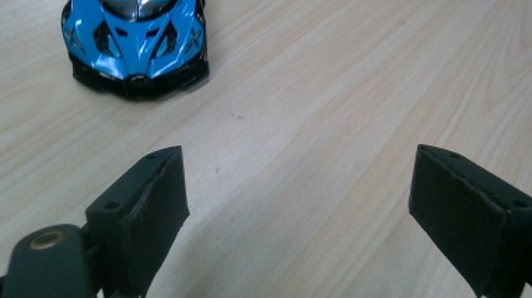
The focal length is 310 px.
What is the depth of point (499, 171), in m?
0.17
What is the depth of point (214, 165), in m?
0.15
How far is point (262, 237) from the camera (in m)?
0.14
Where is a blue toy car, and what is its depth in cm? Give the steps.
Pixel: (136, 28)
Opposite edges: (62, 31), (205, 31)
Apparent size = 205 - 62 = 143 px
Actual size: about 6.8 cm
Distance = focal length * actual size / apparent size = 310 * 6.8 / 143 = 14.7 cm
